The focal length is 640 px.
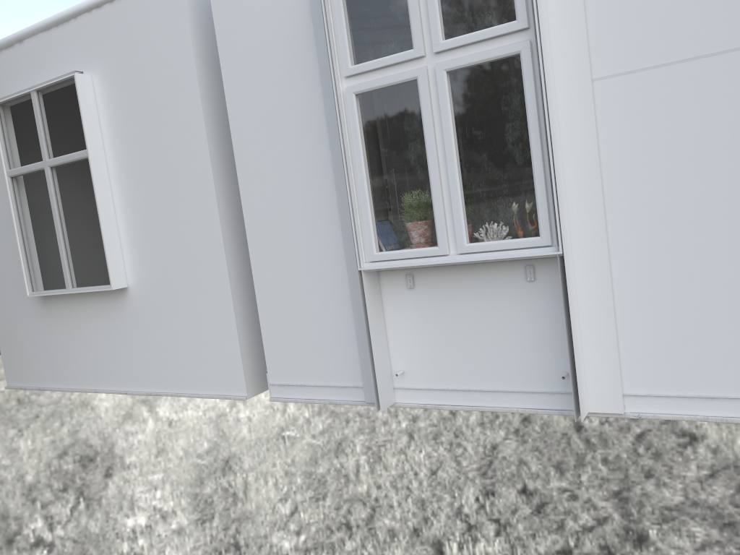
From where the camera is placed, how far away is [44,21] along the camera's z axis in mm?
4692

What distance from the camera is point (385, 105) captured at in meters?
3.28

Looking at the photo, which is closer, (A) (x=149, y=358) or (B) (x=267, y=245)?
(B) (x=267, y=245)

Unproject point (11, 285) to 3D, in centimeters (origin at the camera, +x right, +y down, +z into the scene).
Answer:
(-304, 9, 543)

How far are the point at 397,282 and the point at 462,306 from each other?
1.29 feet

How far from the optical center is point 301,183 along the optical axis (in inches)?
148

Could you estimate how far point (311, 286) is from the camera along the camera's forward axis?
384cm

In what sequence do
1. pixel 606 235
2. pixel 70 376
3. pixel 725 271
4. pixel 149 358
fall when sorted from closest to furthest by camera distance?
1. pixel 725 271
2. pixel 606 235
3. pixel 149 358
4. pixel 70 376

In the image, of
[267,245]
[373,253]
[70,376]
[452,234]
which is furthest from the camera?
[70,376]

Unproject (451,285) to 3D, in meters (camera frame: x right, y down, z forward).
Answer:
(0.43, 0.06, 3.37)

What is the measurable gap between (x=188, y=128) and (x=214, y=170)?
12.9 inches

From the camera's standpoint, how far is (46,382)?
5384mm

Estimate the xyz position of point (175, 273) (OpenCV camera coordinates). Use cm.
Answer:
(-134, -1, 441)

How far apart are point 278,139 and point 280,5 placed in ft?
2.46

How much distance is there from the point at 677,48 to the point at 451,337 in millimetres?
1705

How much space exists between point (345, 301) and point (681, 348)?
1.77 metres

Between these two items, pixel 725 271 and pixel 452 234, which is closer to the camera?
pixel 725 271

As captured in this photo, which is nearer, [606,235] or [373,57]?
[606,235]

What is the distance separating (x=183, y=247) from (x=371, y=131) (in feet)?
5.60

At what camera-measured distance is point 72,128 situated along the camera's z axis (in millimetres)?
6408

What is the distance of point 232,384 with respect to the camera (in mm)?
4291

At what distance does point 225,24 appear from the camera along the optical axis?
3.86 meters

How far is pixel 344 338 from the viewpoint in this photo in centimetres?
377
